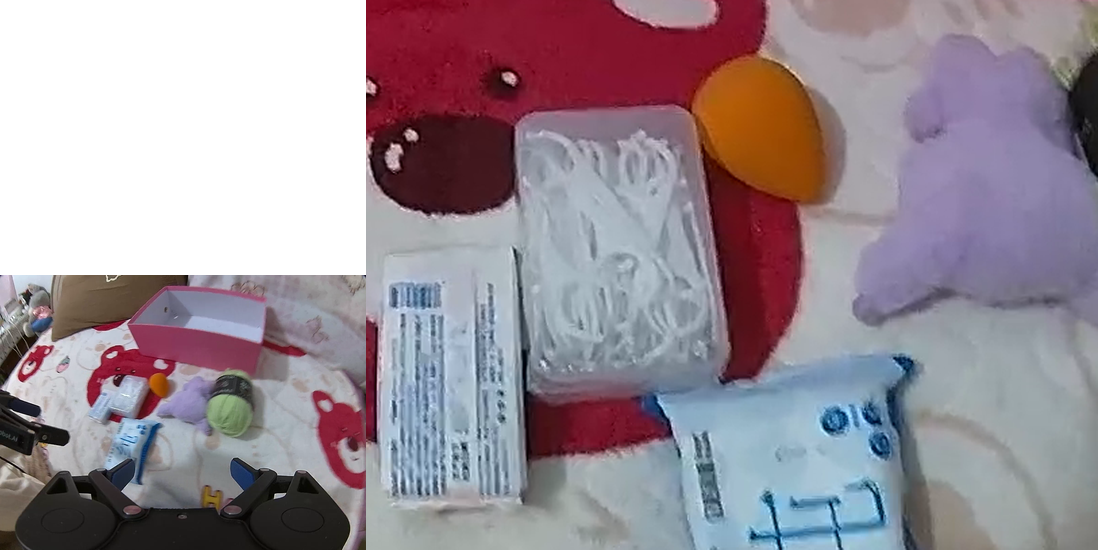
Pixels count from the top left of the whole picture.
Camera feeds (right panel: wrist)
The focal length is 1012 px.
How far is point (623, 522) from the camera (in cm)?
29.6
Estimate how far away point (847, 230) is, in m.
0.334
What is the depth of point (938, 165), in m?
0.312
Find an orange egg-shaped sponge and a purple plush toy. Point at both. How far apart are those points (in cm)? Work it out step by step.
Orange egg-shaped sponge: pixel (765, 126), depth ≈ 31.4 cm
Purple plush toy: pixel (991, 200), depth ≈ 30.3 cm
Difference across the image ≈ 7.5 cm
Depth difference = 31.4 − 30.3 = 1.1 cm
Total distance = √(difference across the image² + depth difference²) = √(7.5² + 1.1²) = 7.6 cm
